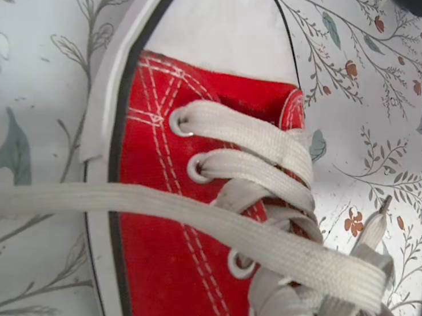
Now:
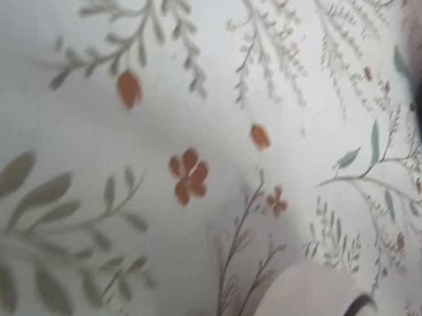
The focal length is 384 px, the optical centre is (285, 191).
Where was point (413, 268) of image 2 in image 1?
[373, 101]
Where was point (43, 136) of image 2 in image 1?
out of view
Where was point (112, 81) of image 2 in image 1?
out of view
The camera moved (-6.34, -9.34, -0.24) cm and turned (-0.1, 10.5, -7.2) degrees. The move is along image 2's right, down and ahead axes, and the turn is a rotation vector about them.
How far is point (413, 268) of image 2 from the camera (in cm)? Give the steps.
Same point in image 1: (373, 101)
Lens distortion: small, but non-square pixels can throw off triangulation
Depth by eye ≈ 23.9 cm
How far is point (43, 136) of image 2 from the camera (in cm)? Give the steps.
Same point in image 1: out of view, so can't triangulate
Depth by eye ≈ 8.9 cm
